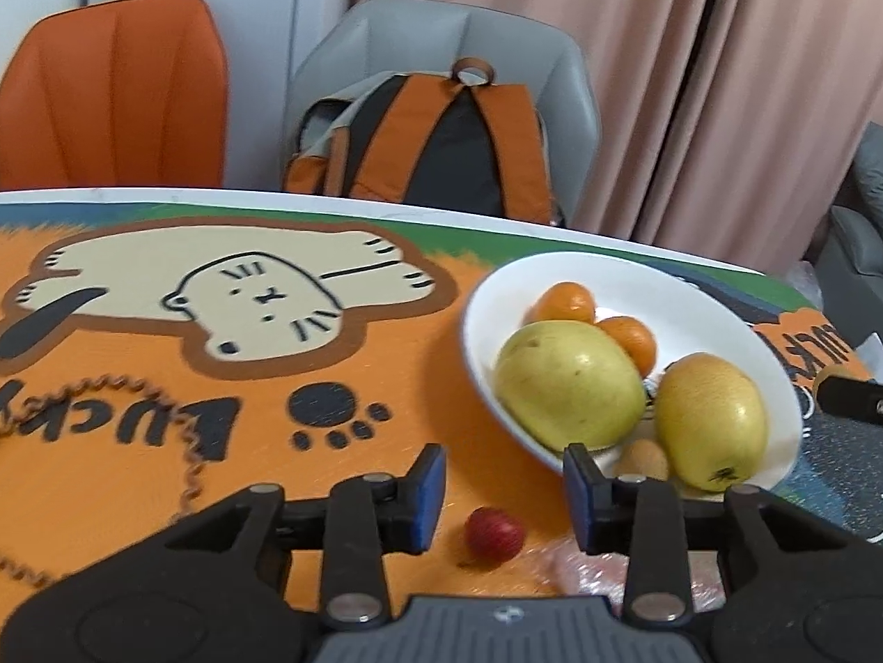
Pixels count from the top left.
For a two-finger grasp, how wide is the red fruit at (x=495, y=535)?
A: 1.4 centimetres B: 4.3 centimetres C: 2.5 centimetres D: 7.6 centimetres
C
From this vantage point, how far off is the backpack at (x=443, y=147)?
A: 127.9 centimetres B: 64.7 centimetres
B
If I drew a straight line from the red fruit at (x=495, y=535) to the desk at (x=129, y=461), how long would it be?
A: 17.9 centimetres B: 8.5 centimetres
A
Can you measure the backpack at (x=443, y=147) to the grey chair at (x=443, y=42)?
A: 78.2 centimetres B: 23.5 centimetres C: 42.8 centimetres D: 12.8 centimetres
B
